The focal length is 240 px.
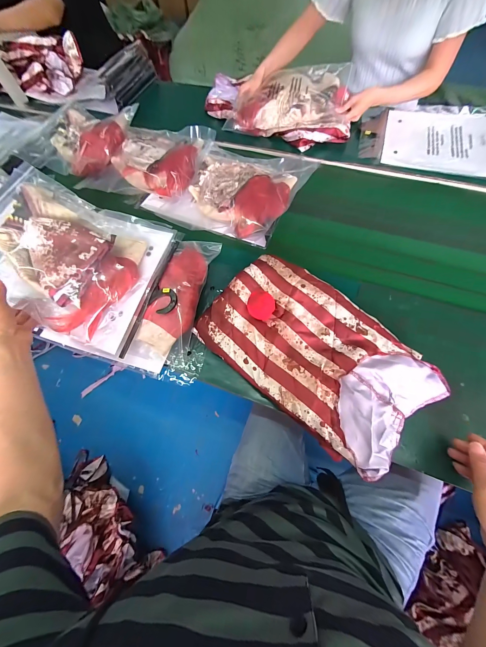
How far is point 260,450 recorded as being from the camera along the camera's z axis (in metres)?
0.579

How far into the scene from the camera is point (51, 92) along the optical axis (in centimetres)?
96.4

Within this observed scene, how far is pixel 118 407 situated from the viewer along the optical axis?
123.3 centimetres

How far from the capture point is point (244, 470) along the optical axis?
1.858 feet

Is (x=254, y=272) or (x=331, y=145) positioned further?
(x=331, y=145)

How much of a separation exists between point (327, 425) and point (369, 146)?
2.755ft

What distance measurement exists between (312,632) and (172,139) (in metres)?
1.035

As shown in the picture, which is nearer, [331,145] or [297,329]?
[297,329]

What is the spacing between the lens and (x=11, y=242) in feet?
1.618

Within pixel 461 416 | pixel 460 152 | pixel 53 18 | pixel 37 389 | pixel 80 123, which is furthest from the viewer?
pixel 53 18

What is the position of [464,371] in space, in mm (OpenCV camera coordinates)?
(447, 96, 494)

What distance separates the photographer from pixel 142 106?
1.033 meters

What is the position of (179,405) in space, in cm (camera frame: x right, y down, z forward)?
(-31.8, 40.8, 122.2)

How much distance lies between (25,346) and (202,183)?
1.865ft

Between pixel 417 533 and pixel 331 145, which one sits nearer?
pixel 417 533

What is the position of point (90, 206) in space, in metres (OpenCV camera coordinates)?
(-0.369, -0.285, 0.595)

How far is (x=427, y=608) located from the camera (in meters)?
0.788

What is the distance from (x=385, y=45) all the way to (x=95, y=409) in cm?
181.0

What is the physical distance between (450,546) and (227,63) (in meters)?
2.372

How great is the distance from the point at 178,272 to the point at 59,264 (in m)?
0.221

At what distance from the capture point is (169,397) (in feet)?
4.076

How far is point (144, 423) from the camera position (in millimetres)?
1200

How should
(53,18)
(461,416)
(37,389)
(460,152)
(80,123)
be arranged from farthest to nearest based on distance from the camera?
(53,18) → (80,123) → (460,152) → (461,416) → (37,389)
